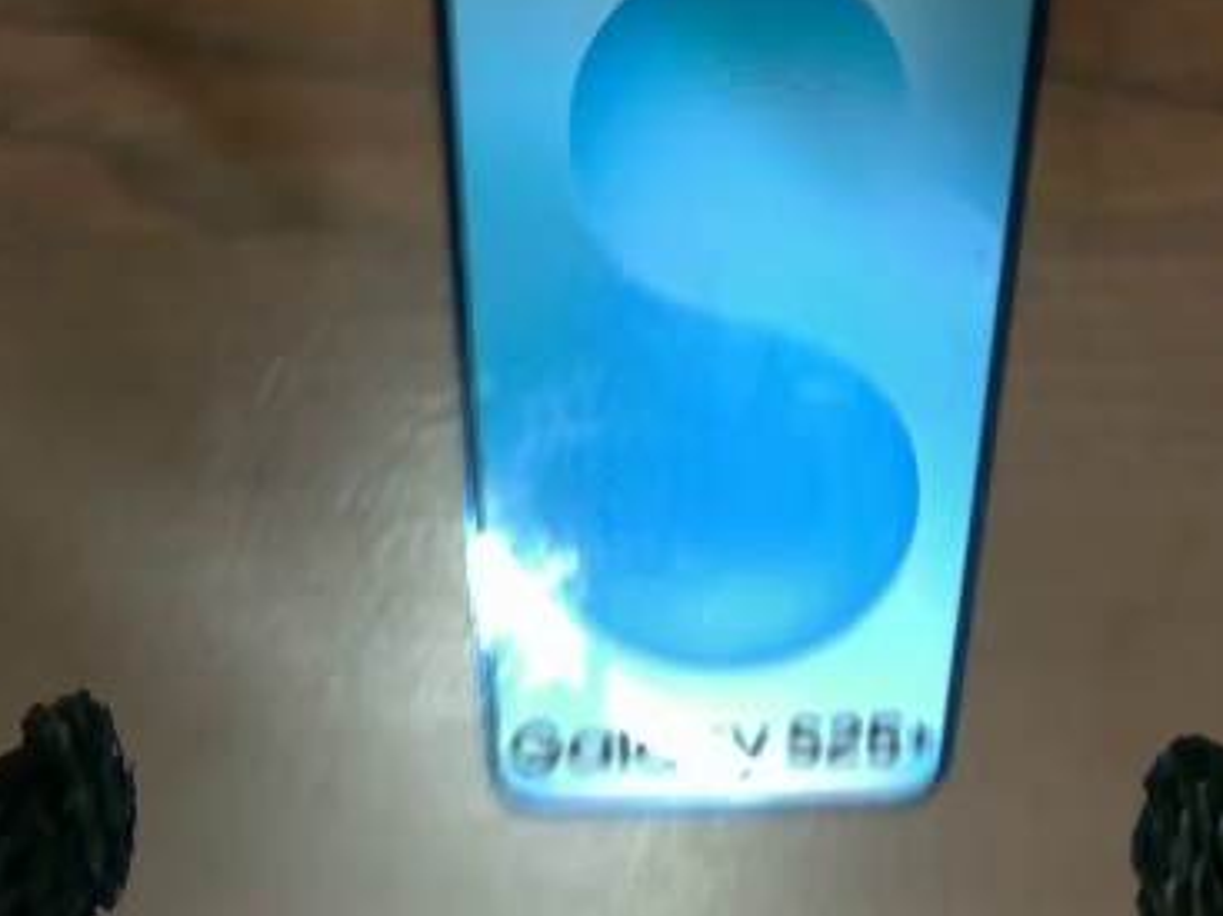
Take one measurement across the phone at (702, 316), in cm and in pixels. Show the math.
True size: about 7.3 cm
Edges: (458, 316), (1004, 316)
Apparent size = 1004 - 458 = 546 px
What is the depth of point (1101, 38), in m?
0.142
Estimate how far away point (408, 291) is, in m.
0.151
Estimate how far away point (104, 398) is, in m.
0.154
